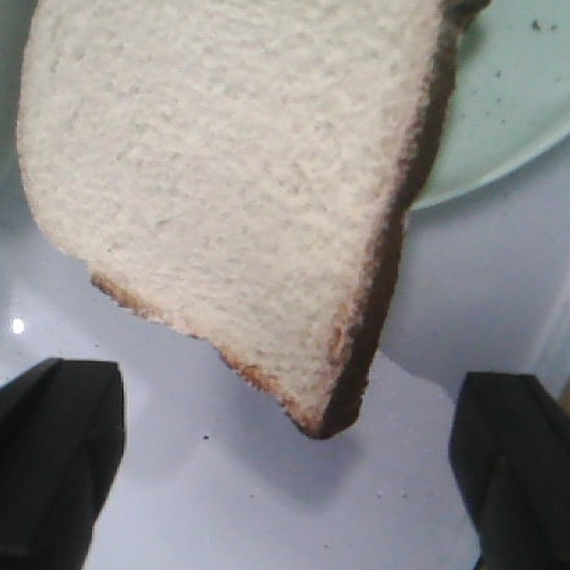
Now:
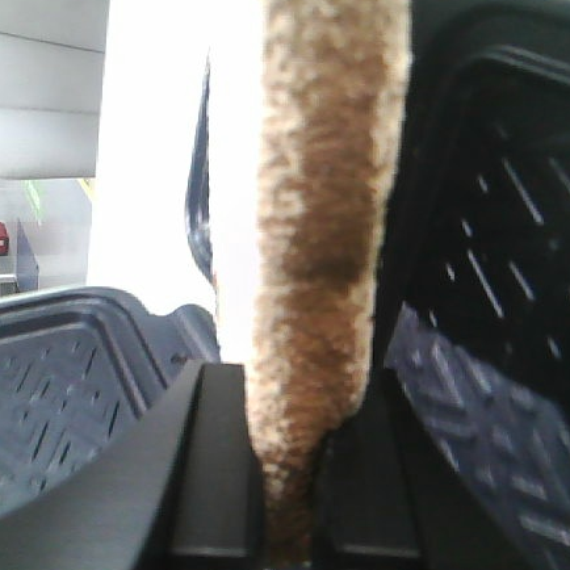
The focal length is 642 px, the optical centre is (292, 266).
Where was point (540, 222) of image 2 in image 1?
out of view
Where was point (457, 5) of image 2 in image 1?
out of view
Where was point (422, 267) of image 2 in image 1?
out of view
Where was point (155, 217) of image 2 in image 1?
out of view
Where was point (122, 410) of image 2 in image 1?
out of view
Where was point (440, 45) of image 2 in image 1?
out of view
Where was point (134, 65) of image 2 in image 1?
out of view
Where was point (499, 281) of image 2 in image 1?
out of view
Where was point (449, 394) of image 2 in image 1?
out of view
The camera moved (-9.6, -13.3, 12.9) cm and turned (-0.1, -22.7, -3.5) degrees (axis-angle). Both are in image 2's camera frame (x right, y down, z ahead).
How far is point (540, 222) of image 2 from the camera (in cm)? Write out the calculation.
Same point in image 1: out of view, so can't triangulate
Depth by eye: about 14.0 cm
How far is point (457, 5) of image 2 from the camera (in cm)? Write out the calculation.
Same point in image 1: out of view, so can't triangulate
Depth by eye: about 15.3 cm
